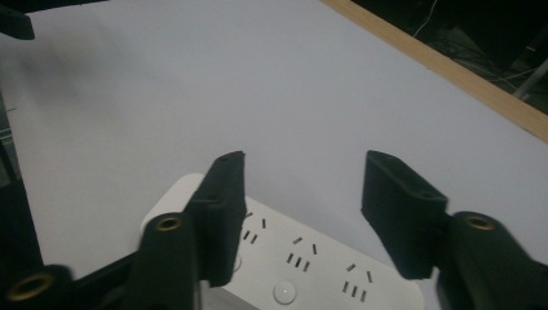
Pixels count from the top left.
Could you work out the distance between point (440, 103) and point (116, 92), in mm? 410
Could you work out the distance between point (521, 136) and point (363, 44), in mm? 248
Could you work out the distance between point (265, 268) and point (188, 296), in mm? 155
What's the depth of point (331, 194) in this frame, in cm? 27.1
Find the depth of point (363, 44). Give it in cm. 45.1
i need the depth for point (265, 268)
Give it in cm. 19.3
